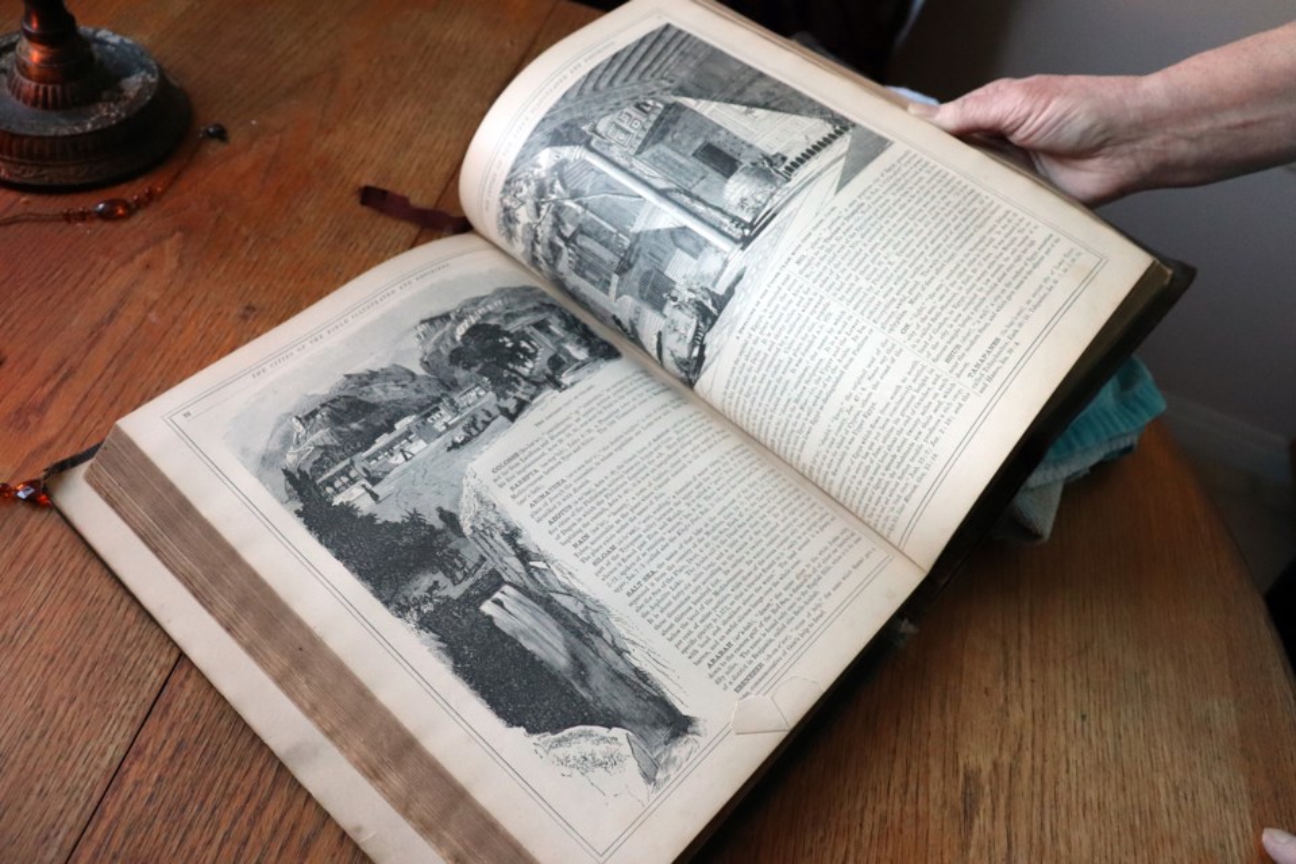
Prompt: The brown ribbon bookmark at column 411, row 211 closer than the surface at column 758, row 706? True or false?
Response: False

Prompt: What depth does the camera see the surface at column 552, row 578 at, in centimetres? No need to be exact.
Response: Roughly 78 cm.

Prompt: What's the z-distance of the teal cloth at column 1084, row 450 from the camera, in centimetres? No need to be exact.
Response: Maybe 88 cm.

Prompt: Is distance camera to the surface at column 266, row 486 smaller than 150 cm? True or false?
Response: True

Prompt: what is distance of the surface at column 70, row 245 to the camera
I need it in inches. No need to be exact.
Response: About 35 in from the camera.

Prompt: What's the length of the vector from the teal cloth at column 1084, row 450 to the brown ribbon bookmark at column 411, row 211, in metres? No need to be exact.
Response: Around 0.45 m, point to point.

